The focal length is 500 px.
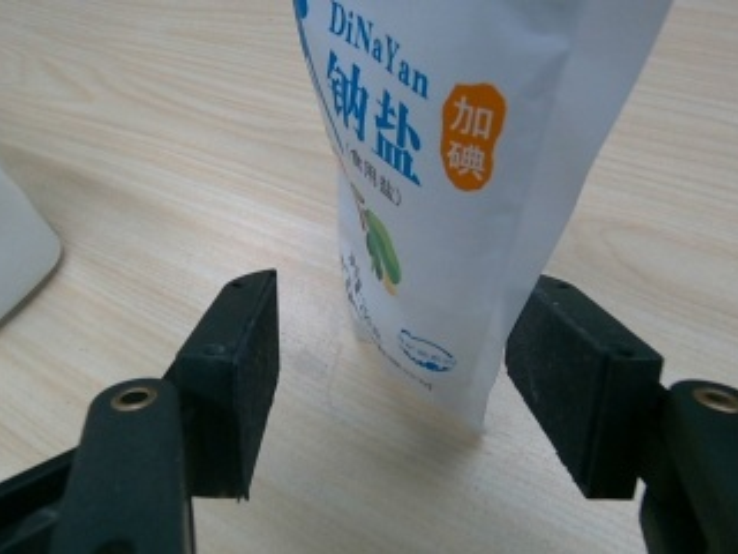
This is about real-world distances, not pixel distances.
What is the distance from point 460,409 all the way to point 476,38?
10.5 cm

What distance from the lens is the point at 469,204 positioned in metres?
0.085

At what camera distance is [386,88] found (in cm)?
8.3

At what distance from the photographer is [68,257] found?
0.706 feet

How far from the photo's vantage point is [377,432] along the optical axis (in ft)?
0.541

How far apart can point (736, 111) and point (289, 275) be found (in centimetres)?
24.3

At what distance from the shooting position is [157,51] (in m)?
0.320

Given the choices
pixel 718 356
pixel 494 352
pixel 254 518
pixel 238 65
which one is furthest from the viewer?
pixel 238 65

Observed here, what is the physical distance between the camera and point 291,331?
0.189 meters

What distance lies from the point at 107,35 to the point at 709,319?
38.5 centimetres

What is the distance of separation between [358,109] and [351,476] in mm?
114

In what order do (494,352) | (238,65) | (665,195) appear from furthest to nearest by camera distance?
(238,65) → (665,195) → (494,352)

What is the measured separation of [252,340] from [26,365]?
0.154 m

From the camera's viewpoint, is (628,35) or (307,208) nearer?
(628,35)

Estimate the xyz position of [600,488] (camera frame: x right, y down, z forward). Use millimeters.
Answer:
(35, 32, 76)

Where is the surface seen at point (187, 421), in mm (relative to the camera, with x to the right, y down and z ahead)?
(-26, 20, 70)

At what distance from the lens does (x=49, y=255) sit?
20.6 cm

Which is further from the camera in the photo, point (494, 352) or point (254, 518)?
point (254, 518)

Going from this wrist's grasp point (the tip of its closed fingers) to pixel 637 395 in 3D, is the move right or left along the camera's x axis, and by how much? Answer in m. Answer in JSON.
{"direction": "right", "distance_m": 0.033}

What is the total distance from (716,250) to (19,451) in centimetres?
27.1

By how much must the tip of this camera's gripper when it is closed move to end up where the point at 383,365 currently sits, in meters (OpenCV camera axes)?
(0.000, 0.025, 0.067)

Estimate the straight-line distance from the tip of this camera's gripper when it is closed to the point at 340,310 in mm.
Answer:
83

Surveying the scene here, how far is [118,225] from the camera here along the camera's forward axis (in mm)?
226

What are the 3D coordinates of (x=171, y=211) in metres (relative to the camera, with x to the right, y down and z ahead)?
(-0.092, -0.031, 0.230)

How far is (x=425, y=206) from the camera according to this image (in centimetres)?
9.2

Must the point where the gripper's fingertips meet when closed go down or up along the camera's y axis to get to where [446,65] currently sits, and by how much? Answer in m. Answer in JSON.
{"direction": "up", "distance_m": 0.036}

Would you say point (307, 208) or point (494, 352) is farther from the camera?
point (307, 208)
